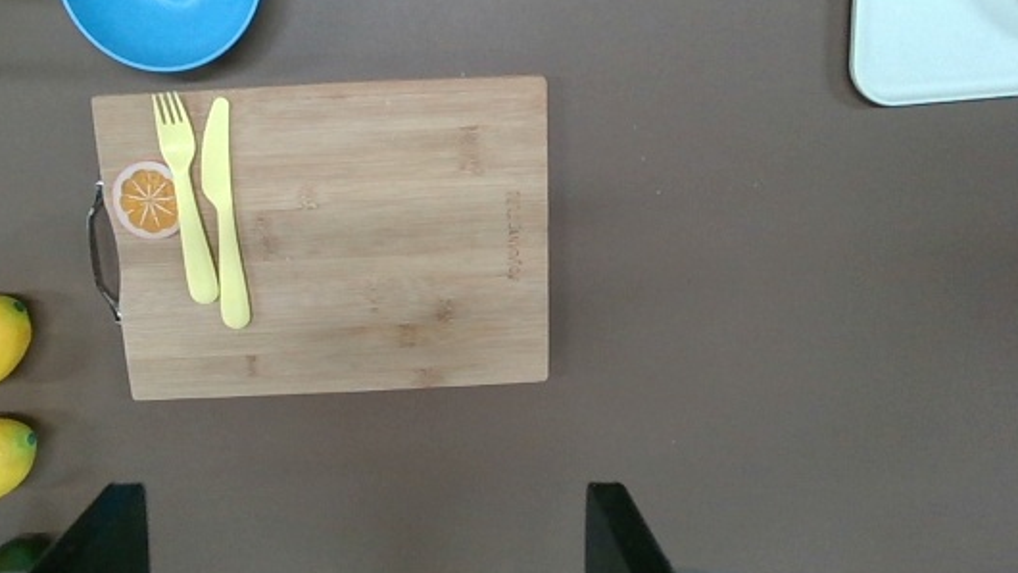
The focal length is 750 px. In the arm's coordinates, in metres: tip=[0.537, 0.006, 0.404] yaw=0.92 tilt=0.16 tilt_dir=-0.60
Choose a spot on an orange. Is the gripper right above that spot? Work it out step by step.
Orange: at (143, 195)
Spot straight below the gripper: (396, 171)
Error right in the picture ≈ -0.186 m
Error up in the picture ≈ -0.012 m
Picture right, in the arm's axes = (cos(yaw), sin(yaw)) = (cos(0.92), sin(0.92)) = (0.606, 0.796)
Picture up, in the arm's axes = (-sin(yaw), cos(yaw)) = (-0.796, 0.606)
Move = error right × picture right + error up × picture up = -0.186 × (0.606, 0.796) + (-0.012) × (-0.796, 0.606) = (-0.103, -0.155) m
New position = tip + move = (0.537, 0.006) + (-0.103, -0.155) = (0.434, -0.149) m
Length of the move = √((-0.103)² + (-0.155)²) = 0.186 m
Lined up (within 0.02 m)? 0.186 ≥ 0.02, so no
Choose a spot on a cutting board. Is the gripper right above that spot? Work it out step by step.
Cutting board: at (390, 199)
Spot straight below the gripper: (396, 171)
Error right in the picture ≈ -0.005 m
Error up in the picture ≈ -0.020 m
Picture right, in the arm's axes = (cos(yaw), sin(yaw)) = (cos(0.92), sin(0.92)) = (0.606, 0.796)
Picture up, in the arm's axes = (-sin(yaw), cos(yaw)) = (-0.796, 0.606)
Move = error right × picture right + error up × picture up = -0.005 × (0.606, 0.796) + (-0.020) × (-0.796, 0.606) = (0.013, -0.016) m
New position = tip + move = (0.537, 0.006) + (0.013, -0.016) = (0.550, -0.010) m
Length of the move = √(0.013² + (-0.016)²) = 0.021 m
Lined up (within 0.02 m)? 0.021 ≥ 0.02, so no
